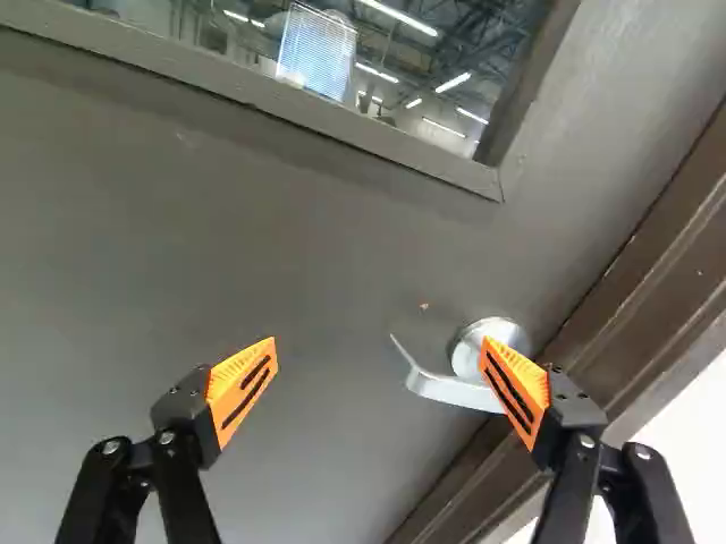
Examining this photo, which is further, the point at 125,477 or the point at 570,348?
the point at 570,348

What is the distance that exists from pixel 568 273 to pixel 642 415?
0.136m

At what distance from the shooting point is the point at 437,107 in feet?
0.645

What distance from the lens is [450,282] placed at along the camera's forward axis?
0.258 m

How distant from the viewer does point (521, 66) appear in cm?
18.2

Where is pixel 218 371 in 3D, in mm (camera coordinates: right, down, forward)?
(-79, 45, 137)

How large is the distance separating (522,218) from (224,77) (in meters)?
0.242

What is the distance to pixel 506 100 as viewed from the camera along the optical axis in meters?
0.194

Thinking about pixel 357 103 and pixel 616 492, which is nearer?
pixel 616 492

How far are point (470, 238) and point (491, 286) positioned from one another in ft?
0.186

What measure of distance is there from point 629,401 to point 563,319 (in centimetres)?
8.9

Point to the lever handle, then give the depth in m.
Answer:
[444,390], 0.226 m

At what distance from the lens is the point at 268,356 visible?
0.178 meters

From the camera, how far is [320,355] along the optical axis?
28.4 centimetres

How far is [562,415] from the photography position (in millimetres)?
110

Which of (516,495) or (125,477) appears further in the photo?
(516,495)

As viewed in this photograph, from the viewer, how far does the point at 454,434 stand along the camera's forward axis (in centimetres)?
36.8

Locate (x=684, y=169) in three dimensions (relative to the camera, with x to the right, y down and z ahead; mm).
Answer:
(254, -93, 215)

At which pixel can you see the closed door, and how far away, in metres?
(261,249), 0.229 metres
